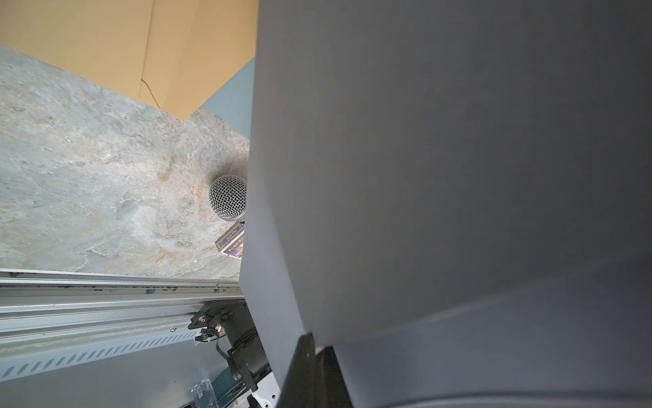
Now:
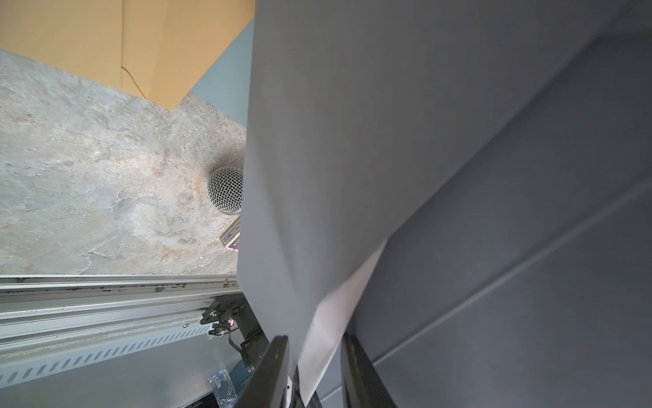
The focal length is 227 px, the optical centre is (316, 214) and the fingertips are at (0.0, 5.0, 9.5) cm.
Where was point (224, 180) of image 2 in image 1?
[226, 188]
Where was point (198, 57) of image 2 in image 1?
[212, 75]
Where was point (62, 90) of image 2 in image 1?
[84, 97]
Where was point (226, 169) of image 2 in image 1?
[228, 177]
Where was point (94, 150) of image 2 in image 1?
[106, 153]
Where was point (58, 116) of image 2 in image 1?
[77, 120]
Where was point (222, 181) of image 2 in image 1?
[224, 188]
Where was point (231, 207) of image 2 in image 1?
[231, 213]
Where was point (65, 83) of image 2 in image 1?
[88, 91]
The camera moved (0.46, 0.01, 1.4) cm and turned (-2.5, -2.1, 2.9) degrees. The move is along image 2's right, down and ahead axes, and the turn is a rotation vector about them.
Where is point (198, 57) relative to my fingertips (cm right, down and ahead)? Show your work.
Match in image 1: (212, 75)
Lens distortion: small
With the camera's turn undone = (212, 75) rotated by (2.5, 2.1, -2.9) degrees = (212, 69)
Disparity in x = 212 - 198 = 14 px
Pixels from centre = 212 - 316 = -104 px
Depth = (focal length * move right - pixels from centre * move ahead) / disparity = (227 * 0.46 - (-104) * 1.4) / 14 = (104.42 - (-145.6)) / 14 = 250.02 / 14 = 17.9 cm
Right of the camera ~ -9.3 cm
Down from the camera ~ -11.6 cm
From the fingertips = (right, down, depth) - fingertips = (-9.3, -11.6, 17.9) - (0.0, 5.0, 9.5) = (-9.3, -16.6, 8.4) cm
Between the fingers? no
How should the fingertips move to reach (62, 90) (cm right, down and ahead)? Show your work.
Match in image 1: (84, 97)
Lens distortion: small
With the camera's turn undone = (84, 97) rotated by (2.5, 2.1, -2.9) degrees = (90, 100)
Disparity in x = 90 - 62 = 28 px
Pixels from centre = 90 - 316 = -226 px
Depth = (focal length * move right - pixels from centre * move ahead) / disparity = (227 * 0.46 - (-226) * 1.4) / 28 = (104.42 - (-316.4)) / 28 = 420.82 / 28 = 15.0 cm
Right of the camera ~ -16.8 cm
Down from the camera ~ -7.7 cm
From the fingertips = (right, down, depth) - fingertips = (-16.8, -7.7, 15.0) - (0.0, 5.0, 9.5) = (-16.8, -12.7, 5.5) cm
Between the fingers? no
